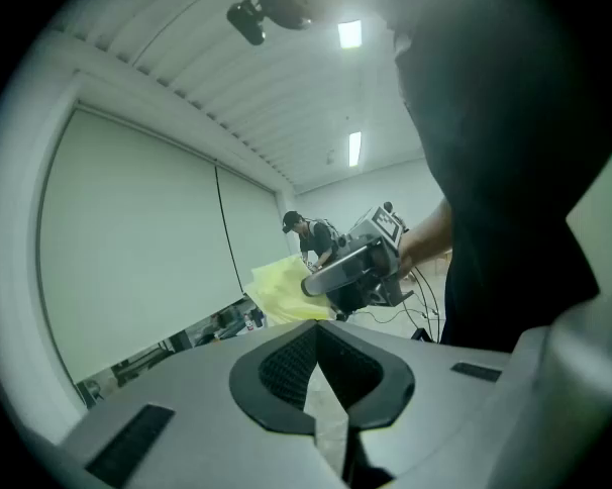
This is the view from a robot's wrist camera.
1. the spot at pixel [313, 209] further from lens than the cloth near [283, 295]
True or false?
true
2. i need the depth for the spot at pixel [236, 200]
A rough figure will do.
2.1 metres.
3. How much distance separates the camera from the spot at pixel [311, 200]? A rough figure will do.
Close to 4.0 metres.
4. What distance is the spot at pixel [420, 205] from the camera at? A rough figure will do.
Roughly 3.2 metres.
